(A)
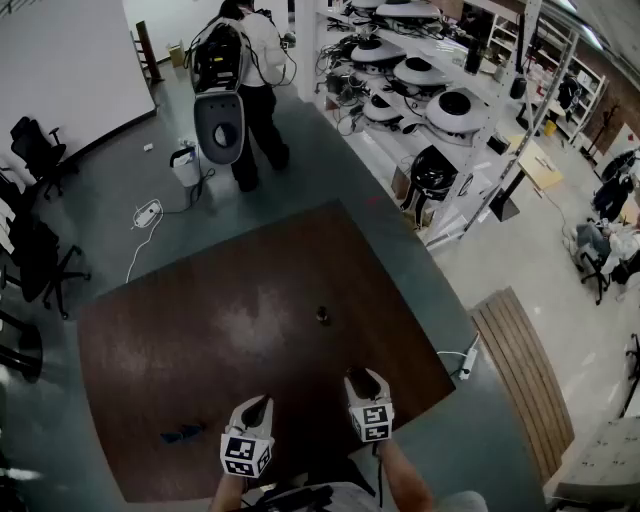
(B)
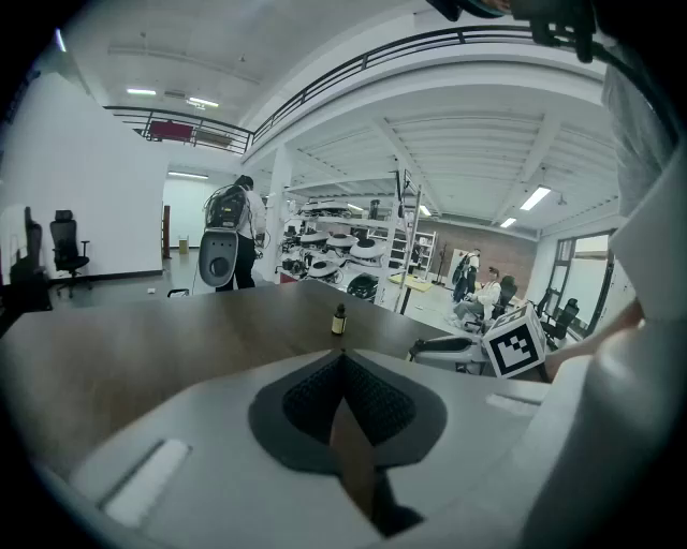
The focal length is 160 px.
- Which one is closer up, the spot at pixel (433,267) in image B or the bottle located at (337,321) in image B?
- The bottle located at (337,321) in image B
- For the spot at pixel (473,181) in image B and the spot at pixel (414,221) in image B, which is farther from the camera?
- The spot at pixel (473,181) in image B
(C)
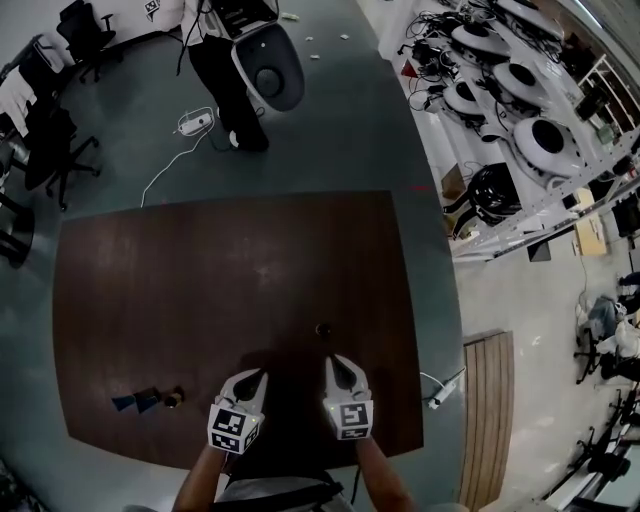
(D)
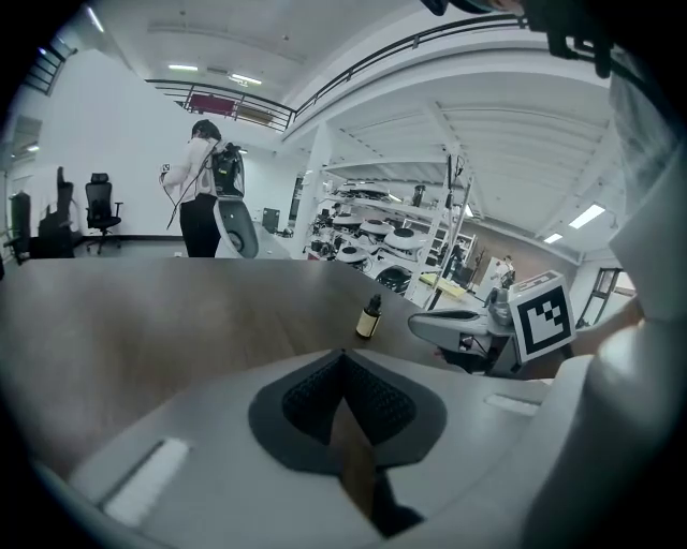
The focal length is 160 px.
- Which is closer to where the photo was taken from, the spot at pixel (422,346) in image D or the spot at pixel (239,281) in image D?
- The spot at pixel (422,346) in image D
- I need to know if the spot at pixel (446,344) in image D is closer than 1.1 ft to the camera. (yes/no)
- Yes
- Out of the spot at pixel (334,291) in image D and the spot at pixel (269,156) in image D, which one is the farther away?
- The spot at pixel (269,156) in image D
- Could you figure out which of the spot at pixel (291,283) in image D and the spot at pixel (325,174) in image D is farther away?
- The spot at pixel (325,174) in image D
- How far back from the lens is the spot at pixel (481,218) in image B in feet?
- ~13.6 ft
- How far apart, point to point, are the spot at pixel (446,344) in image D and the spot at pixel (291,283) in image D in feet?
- ~1.1 ft
